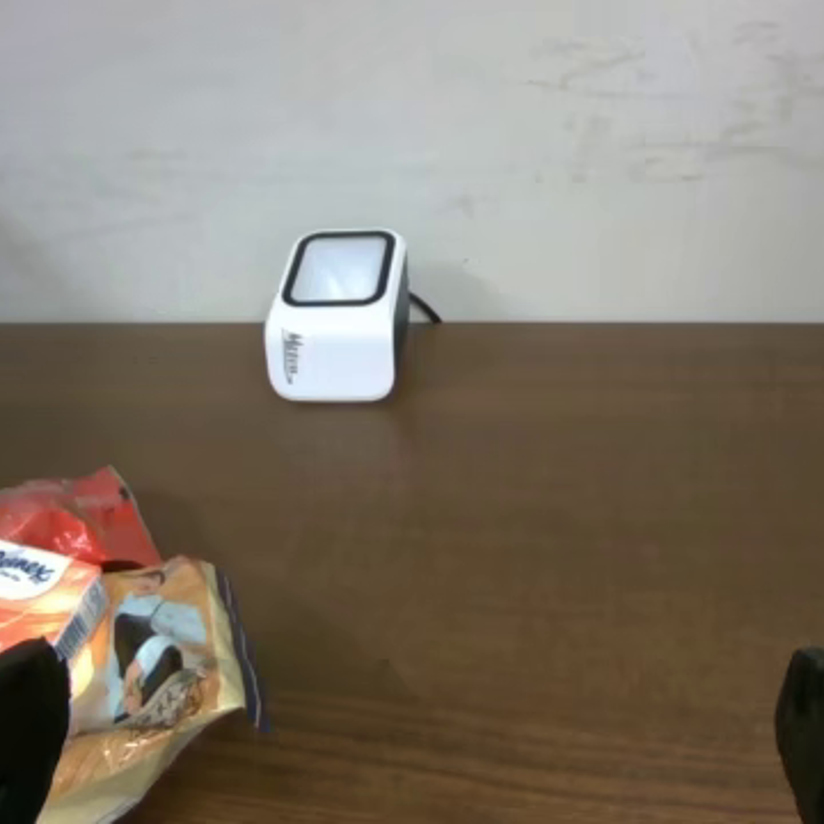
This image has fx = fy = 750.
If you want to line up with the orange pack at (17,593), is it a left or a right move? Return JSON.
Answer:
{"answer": "left"}
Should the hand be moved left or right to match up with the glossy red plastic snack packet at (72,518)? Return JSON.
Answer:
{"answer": "left"}
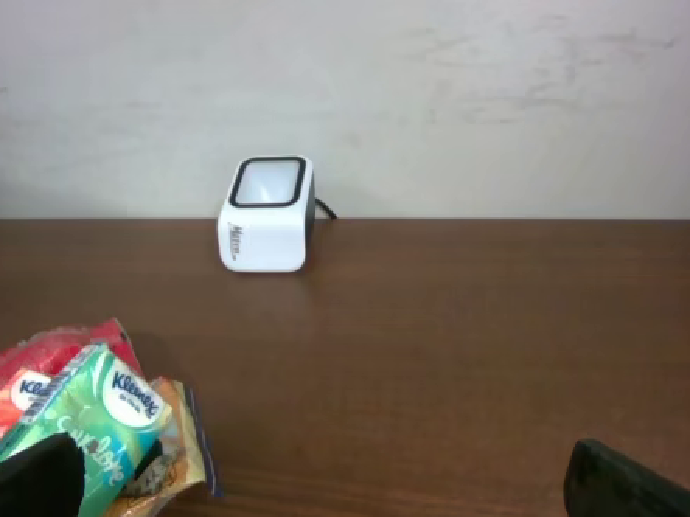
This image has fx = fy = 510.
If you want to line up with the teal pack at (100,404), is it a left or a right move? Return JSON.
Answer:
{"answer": "left"}
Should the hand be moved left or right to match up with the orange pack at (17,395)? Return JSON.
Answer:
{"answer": "left"}
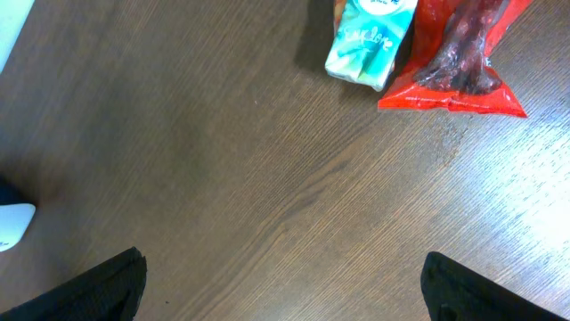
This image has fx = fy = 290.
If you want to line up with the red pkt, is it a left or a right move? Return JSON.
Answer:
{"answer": "right"}
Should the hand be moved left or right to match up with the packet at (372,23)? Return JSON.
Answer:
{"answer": "right"}
